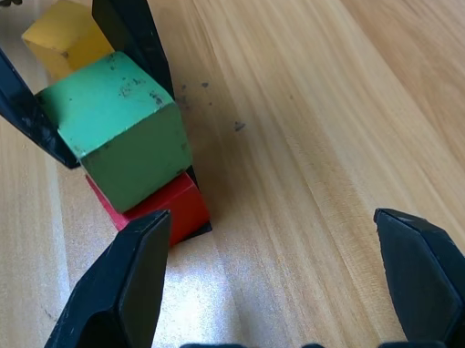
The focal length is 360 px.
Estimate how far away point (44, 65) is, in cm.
23.9
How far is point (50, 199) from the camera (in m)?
0.21
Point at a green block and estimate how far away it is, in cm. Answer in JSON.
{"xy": [116, 117], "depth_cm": 12.8}
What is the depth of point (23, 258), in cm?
19.4
